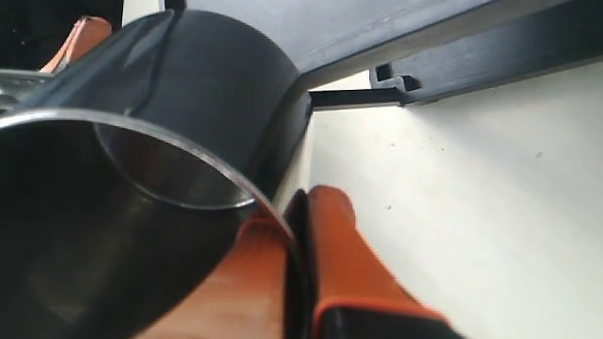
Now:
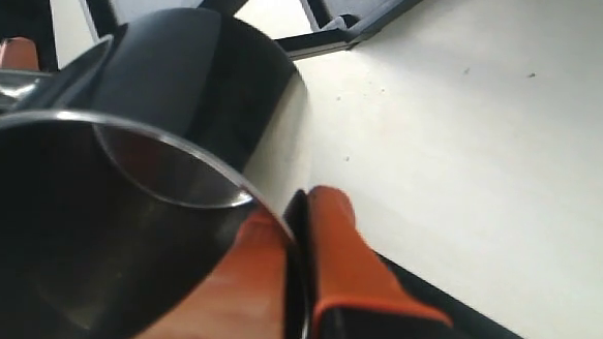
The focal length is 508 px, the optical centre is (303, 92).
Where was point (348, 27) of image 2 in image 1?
[406, 89]
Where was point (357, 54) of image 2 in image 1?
[411, 117]
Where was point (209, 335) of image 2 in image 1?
on the gripper
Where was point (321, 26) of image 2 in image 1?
[379, 80]
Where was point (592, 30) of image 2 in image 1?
out of view
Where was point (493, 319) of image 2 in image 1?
out of view
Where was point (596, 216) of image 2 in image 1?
out of view
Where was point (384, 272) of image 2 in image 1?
on the gripper
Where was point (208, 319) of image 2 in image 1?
on the gripper
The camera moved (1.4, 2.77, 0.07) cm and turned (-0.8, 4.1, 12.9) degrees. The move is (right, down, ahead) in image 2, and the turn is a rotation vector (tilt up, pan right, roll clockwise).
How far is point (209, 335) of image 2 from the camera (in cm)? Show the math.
Same point in image 1: it moves with the camera, so can't triangulate
Estimated depth ≈ 6.3 cm
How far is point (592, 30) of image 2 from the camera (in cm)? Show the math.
Same point in image 1: out of view, so can't triangulate
Estimated depth ≈ 26.3 cm
